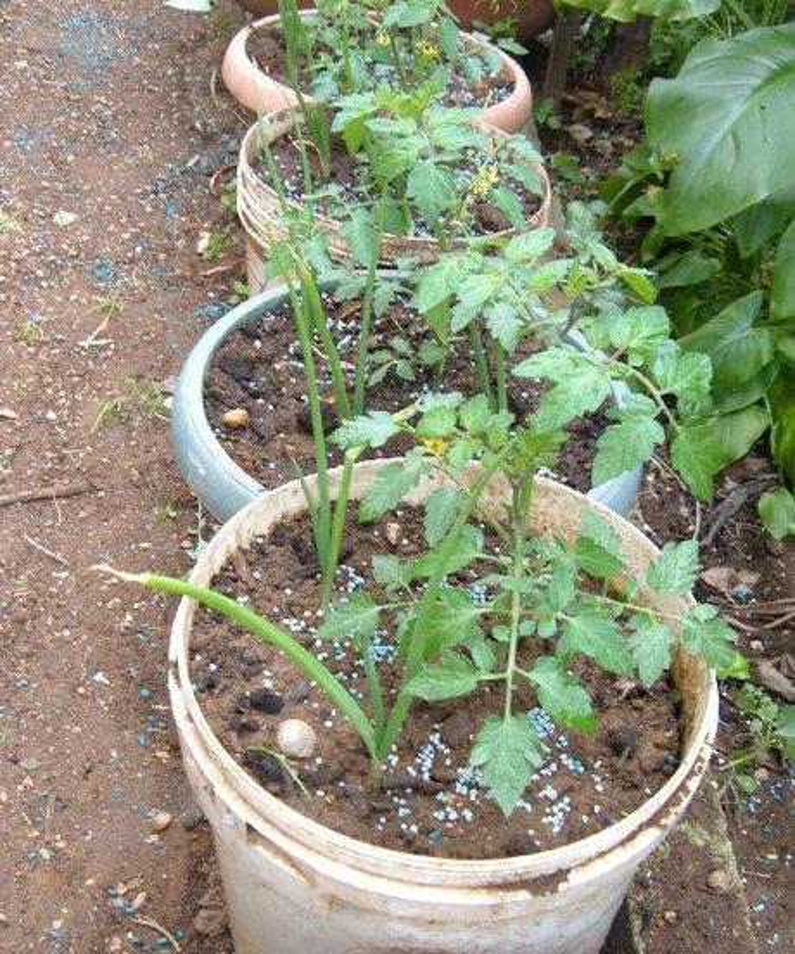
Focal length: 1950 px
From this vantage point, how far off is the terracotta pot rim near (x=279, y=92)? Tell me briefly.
Roughly 6.1 feet from the viewpoint.

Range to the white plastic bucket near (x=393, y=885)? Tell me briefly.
3.6 feet from the camera.

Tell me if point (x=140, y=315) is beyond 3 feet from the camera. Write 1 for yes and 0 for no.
1

